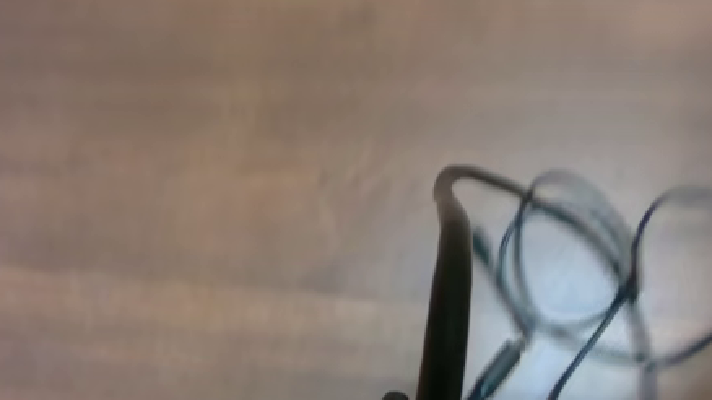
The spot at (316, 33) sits 60.3 cm from the camera.
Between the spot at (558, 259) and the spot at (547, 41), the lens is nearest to the spot at (558, 259).
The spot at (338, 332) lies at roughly 49.4 cm from the camera.
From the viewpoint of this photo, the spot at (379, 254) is 51.0 cm away.
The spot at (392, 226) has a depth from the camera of 51.6 cm.
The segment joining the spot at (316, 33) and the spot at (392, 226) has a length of 23.9 cm.
